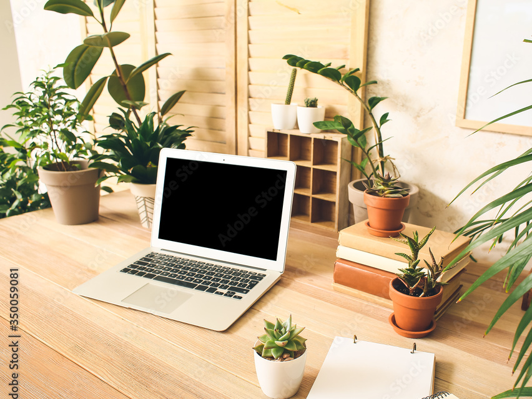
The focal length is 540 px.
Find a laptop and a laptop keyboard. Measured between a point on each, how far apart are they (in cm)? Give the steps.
Laptop: pixel (206, 240), depth ≈ 110.1 cm
Laptop keyboard: pixel (195, 274), depth ≈ 104.4 cm
Difference in the image plane ≈ 6.3 cm
Depth difference = 110.1 - 104.4 = 5.7 cm
Total distance = sqrt(difference in the image plane^2 + depth difference^2) = sqrt(6.3^2 + 5.7^2) = 8.5 cm
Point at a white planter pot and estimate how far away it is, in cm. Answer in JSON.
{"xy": [362, 206], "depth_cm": 119.5}
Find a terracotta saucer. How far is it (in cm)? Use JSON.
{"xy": [411, 332], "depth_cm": 88.1}
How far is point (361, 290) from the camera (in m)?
1.002
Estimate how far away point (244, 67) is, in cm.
142.0
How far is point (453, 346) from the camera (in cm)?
87.2
